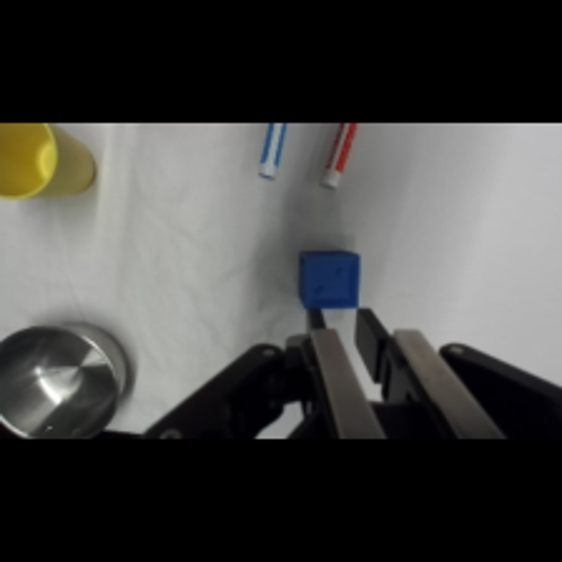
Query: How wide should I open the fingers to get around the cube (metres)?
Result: 0.059
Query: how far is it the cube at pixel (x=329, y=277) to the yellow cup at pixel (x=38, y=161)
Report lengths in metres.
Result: 0.318
